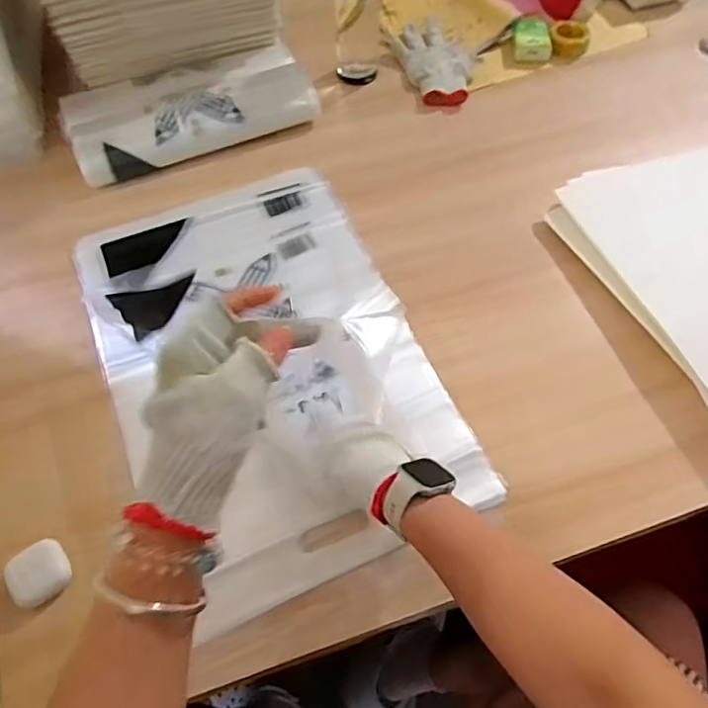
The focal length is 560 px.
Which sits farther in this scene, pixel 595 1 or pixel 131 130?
pixel 595 1

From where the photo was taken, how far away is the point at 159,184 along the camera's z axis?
768mm

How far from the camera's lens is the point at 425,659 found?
0.845m

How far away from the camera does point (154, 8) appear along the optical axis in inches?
31.62

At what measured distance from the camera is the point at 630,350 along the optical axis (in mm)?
615

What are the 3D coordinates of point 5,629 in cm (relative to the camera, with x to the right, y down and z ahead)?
(-30.2, 23.8, 48.2)

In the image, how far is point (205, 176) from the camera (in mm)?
780

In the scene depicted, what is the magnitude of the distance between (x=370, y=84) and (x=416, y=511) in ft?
2.426

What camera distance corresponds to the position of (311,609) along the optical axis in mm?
502

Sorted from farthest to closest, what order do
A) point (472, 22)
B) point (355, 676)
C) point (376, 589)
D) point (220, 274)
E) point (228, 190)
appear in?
point (472, 22) > point (355, 676) > point (228, 190) > point (220, 274) > point (376, 589)

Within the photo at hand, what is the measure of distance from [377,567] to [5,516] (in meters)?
0.356

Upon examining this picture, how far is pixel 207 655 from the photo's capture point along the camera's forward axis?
0.459 metres

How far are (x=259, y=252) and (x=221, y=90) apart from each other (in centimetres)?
27.4

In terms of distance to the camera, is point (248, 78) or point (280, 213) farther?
point (248, 78)

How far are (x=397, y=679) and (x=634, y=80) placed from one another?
1023mm

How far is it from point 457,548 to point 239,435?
0.602ft

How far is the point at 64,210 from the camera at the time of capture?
736mm

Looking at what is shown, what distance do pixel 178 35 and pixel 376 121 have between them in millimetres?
326

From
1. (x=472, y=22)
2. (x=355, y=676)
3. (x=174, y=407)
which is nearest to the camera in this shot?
(x=174, y=407)

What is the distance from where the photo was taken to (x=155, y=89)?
0.848m

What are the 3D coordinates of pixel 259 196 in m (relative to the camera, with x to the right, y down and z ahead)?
(-0.128, -0.213, 0.752)

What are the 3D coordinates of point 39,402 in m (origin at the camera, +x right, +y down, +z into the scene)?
(-0.338, 0.053, 0.598)

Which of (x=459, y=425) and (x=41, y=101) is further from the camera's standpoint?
(x=41, y=101)
